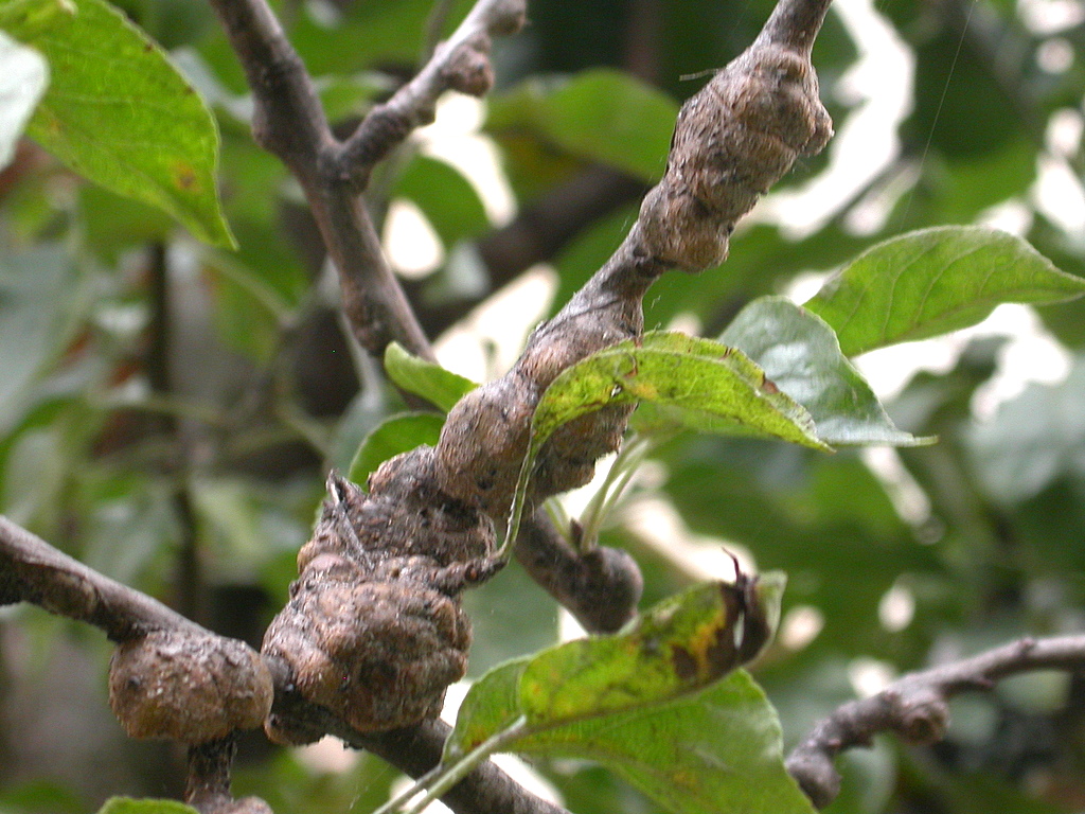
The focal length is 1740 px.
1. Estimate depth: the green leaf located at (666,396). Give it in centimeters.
The green leaf located at (666,396) sits about 34.0 centimeters away.
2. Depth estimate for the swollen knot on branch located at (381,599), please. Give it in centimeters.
Looks like 35.9 centimeters.
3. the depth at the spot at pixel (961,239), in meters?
I'd estimate 0.389 meters.
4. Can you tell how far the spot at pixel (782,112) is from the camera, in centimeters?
About 34.4 centimeters.
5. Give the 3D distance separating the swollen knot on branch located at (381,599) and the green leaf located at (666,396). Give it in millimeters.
Just about 74 millimeters.
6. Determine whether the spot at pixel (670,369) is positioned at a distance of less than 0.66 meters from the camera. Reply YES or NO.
YES.
